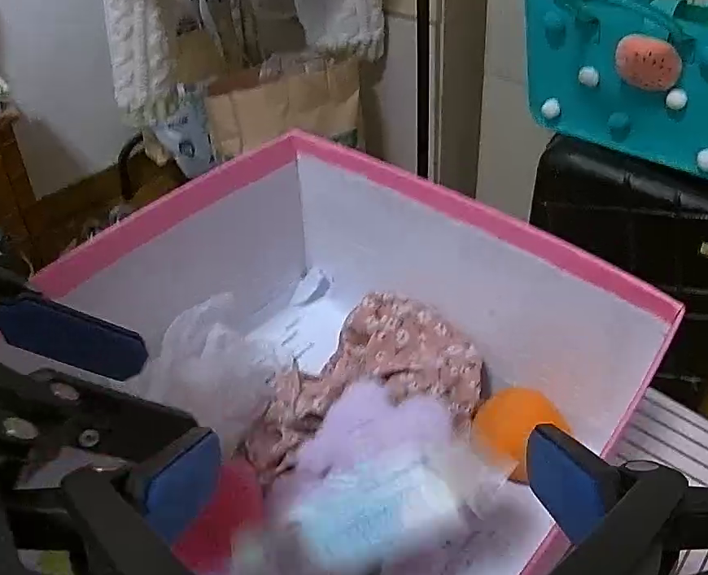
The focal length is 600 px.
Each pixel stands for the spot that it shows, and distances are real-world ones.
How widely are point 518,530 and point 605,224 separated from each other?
611 millimetres

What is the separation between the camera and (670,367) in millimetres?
803

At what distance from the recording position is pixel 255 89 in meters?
1.115

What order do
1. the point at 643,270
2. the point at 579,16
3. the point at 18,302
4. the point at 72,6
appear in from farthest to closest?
the point at 72,6
the point at 643,270
the point at 579,16
the point at 18,302

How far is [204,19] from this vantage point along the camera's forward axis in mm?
1412

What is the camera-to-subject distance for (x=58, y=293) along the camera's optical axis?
0.743 feet

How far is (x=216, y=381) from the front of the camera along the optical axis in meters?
0.263

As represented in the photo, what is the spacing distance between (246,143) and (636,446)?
3.313 ft

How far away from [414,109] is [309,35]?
283mm

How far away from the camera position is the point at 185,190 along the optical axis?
0.259 m

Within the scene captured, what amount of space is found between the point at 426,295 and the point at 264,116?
94.4 centimetres

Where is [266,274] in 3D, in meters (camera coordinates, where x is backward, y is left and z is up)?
(-0.323, 0.047, 0.007)

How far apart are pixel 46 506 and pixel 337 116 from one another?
118.2 cm

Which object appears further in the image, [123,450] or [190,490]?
[123,450]

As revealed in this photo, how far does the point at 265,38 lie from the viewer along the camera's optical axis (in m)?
1.407

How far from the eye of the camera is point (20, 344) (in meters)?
0.180

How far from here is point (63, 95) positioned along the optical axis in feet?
4.614

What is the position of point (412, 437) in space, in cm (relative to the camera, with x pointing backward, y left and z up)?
(-22.5, -2.2, -5.7)

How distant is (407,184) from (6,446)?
0.641ft

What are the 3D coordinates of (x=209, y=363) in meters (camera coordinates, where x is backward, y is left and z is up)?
(-0.264, 0.064, -0.033)

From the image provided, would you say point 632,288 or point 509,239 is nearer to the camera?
point 632,288

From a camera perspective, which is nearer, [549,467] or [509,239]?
[549,467]

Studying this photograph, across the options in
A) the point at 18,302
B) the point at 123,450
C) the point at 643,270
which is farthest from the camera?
the point at 643,270
